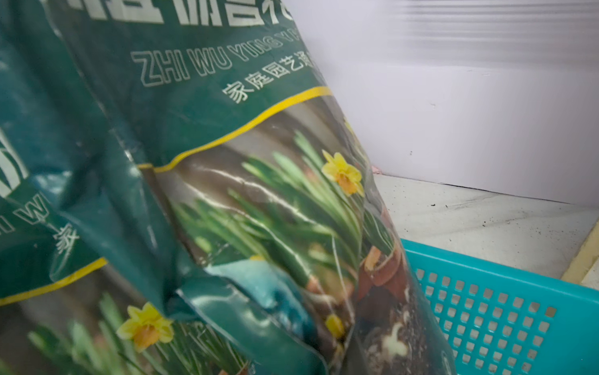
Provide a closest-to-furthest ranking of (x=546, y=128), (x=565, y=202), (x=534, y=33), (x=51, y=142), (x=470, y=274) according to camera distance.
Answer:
(x=51, y=142)
(x=470, y=274)
(x=534, y=33)
(x=546, y=128)
(x=565, y=202)

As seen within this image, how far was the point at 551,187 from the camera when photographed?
0.43m

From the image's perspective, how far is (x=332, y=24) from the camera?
0.46 metres

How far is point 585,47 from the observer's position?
0.34m

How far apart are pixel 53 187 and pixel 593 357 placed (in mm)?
297

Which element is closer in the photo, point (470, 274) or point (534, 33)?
point (470, 274)

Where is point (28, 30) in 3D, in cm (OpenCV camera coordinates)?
(-5.9, -3.2, 6.4)

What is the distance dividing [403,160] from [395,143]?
1.41 inches

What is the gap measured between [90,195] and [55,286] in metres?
0.08

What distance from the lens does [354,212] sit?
10.1 cm

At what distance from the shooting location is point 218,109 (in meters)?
0.10

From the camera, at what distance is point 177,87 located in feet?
0.31

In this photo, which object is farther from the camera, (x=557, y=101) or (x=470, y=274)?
(x=557, y=101)

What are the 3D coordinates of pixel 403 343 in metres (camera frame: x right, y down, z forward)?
(0.037, 0.052, 0.093)

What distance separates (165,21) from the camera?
92 mm

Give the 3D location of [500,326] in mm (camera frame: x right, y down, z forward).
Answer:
(162, 104, 203)

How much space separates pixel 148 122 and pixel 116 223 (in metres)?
0.03

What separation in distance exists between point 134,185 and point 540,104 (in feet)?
1.73

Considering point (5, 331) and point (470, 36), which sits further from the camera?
point (470, 36)

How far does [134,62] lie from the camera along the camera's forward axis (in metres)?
0.08

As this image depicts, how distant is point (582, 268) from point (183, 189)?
34.7cm

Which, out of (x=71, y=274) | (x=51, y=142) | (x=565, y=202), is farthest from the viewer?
(x=565, y=202)

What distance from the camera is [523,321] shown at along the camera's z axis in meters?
0.19
